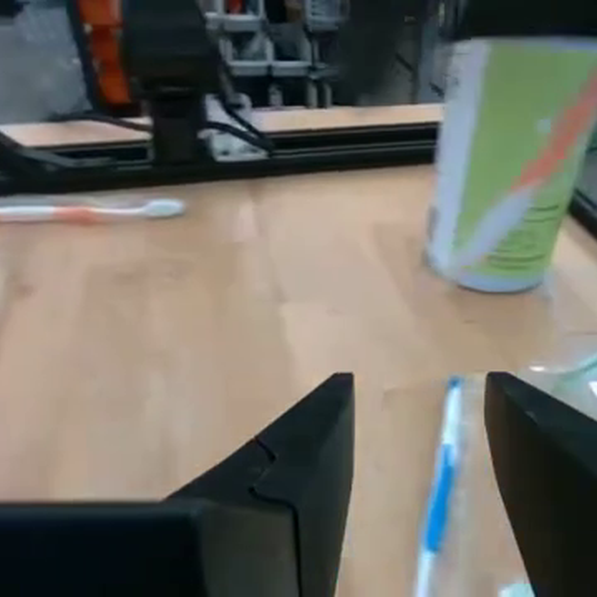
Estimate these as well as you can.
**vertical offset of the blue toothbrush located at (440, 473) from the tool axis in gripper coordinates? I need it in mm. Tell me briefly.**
Move 134 mm down.

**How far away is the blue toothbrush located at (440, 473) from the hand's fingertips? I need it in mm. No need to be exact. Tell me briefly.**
Something like 198 mm.

